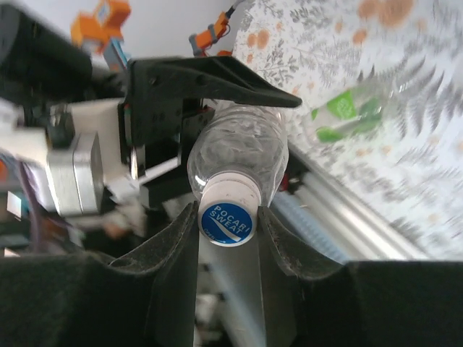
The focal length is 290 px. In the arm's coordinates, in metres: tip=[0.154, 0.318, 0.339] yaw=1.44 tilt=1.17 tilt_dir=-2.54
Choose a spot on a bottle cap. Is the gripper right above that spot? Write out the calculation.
Bottle cap: at (230, 202)
Where the gripper would land: (229, 208)
Offset right in the picture ≈ 0.016 m
Offset up in the picture ≈ 0.007 m
Picture right, in the arm's axes = (cos(yaw), sin(yaw)) = (cos(1.44), sin(1.44)) = (0.130, 0.991)
Picture up, in the arm's axes = (-sin(yaw), cos(yaw)) = (-0.991, 0.130)
Move = offset right × picture right + offset up × picture up = 0.016 × (0.130, 0.991) + 0.007 × (-0.991, 0.130) = (-0.005, 0.017) m
Goal = tip + move = (0.154, 0.318) + (-0.005, 0.017) = (0.149, 0.335) m
Distance to move = √((-0.005)² + 0.017²) = 0.018 m
Lined up (within 0.02 m)? 0.018 < 0.02, so yes
